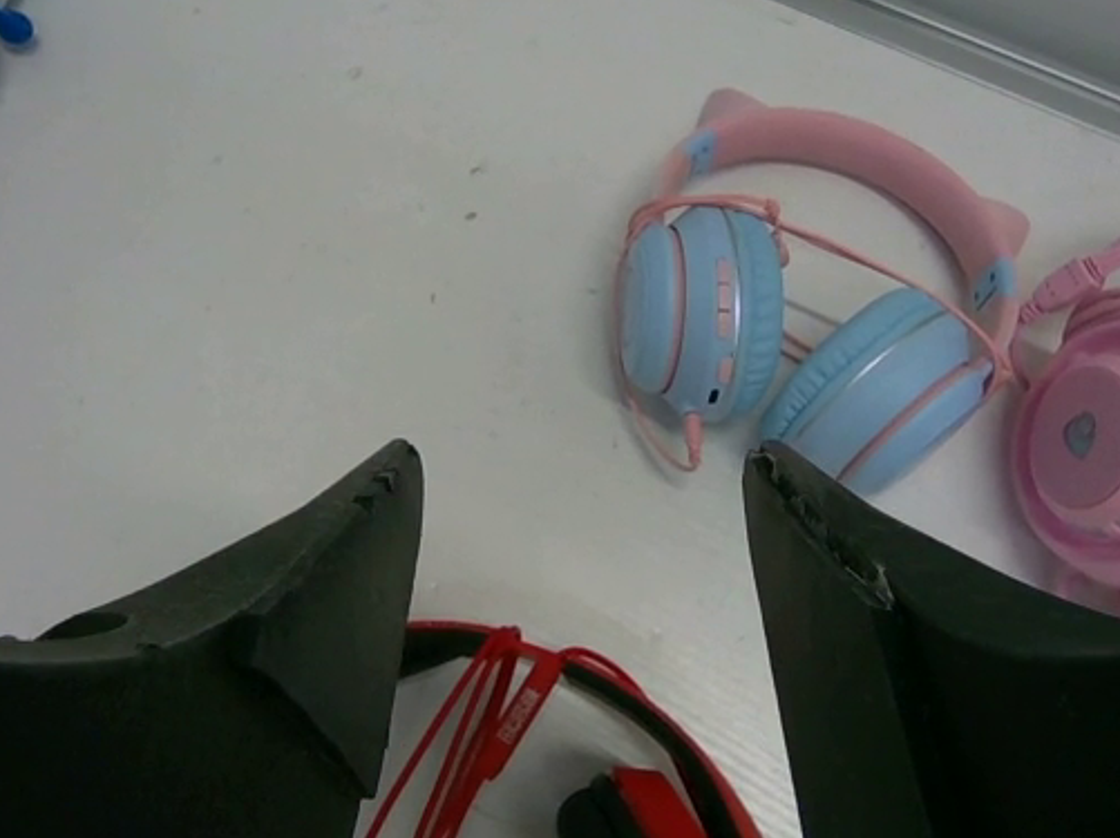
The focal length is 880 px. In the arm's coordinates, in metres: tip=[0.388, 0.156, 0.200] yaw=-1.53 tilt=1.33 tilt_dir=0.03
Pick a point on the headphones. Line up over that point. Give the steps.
Headphones: pixel (904, 374)
Spot straight below the gripper: (564, 645)
Gap right in the image ~ 0.119 m
Gap up in the image ~ 0.081 m
Image right, in the arm's axes = (cos(yaw), sin(yaw)) = (cos(-1.53), sin(-1.53)) = (0.041, -0.999)
Image up, in the arm's axes = (-sin(yaw), cos(yaw)) = (0.999, 0.041)
Move = gap right * image right + gap up * image up = 0.119 * (0.041, -0.999) + 0.081 * (0.999, 0.041) = (0.086, -0.116) m
Goal = tip + move = (0.388, 0.156) + (0.086, -0.116) = (0.474, 0.040) m
Distance to move = sqrt(0.086**2 + (-0.116)**2) = 0.144 m
Lined up already (within 0.02 m)? 0.144 >= 0.02, so no
